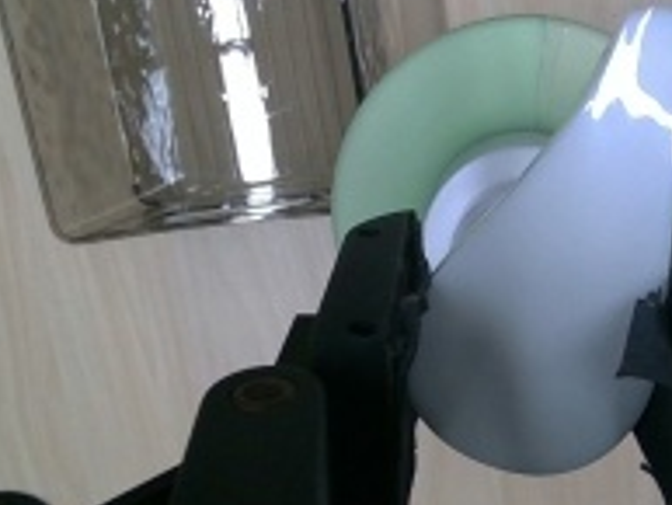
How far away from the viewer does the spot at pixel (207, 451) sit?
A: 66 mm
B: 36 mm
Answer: A
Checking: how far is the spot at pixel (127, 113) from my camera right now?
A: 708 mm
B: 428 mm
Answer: B
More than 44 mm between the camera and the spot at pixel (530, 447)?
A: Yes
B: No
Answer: A
